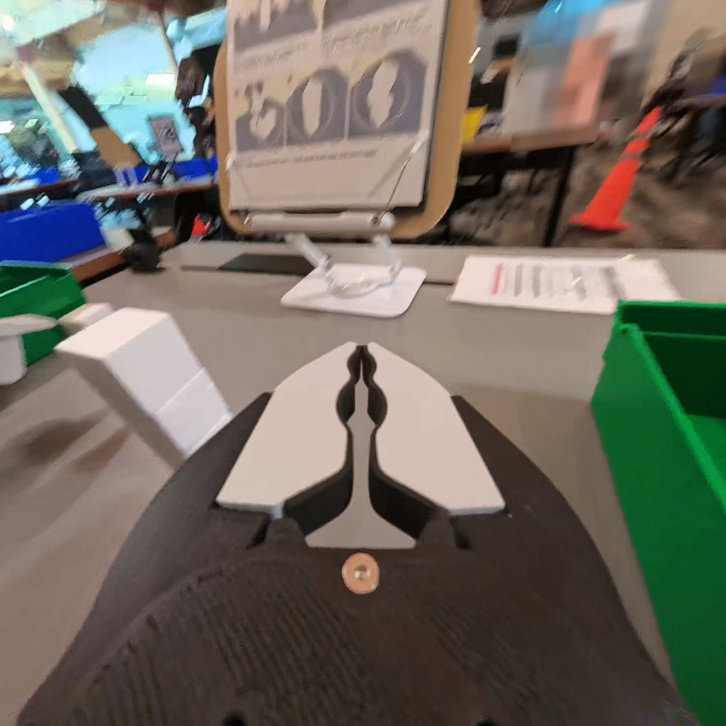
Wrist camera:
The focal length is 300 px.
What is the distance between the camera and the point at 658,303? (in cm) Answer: about 22.8 cm
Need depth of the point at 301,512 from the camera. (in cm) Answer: about 6.7 cm
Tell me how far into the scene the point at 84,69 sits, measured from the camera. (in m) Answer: about 4.974 m
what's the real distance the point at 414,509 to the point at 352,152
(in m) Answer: about 0.397 m
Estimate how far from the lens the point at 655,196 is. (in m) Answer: about 2.920 m
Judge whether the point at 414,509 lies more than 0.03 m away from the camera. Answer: yes
